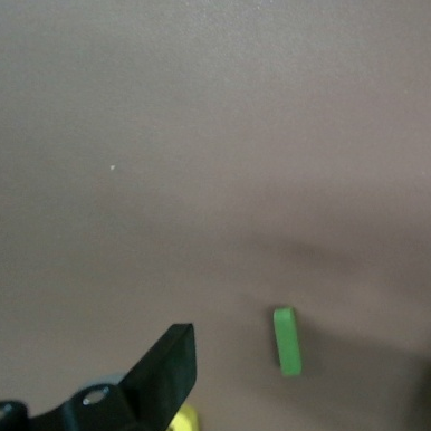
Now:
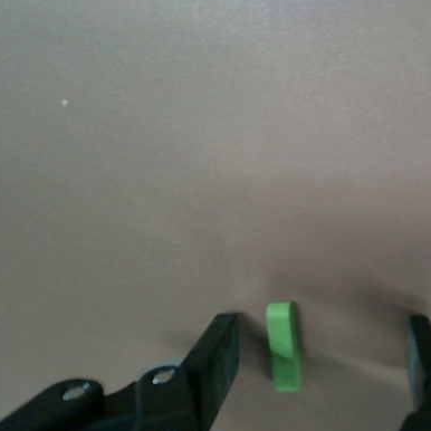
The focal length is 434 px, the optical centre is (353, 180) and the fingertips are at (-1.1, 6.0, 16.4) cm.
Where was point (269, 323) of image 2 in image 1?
[276, 324]
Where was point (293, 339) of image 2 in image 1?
[296, 334]
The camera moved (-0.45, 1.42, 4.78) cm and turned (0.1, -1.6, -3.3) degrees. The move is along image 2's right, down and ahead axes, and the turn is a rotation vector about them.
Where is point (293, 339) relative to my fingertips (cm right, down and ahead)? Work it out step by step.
In image 1: (296, 334)
Lens distortion: small
Without the rotation = (296, 334) rotated by (-0.1, 1.6, 3.3) degrees = (299, 331)
Disparity in y = 331 - 339 = -8 px, too small to triangulate
Depth ≈ 15.2 cm
Right of the camera = (x - centre x) × depth / focal length = (293 - 353) × 15.2 / 434 = -2.1 cm
Down from the camera = (y - centre y) × depth / focal length = (339 - 180) × 15.2 / 434 = 5.6 cm
Offset = (right, down, depth) - fingertips = (-2.1, 5.6, 15.2) - (-1.1, 6.0, 16.4) = (-1.0, -0.4, -1.2) cm
Is that point where the fingertips would close? yes
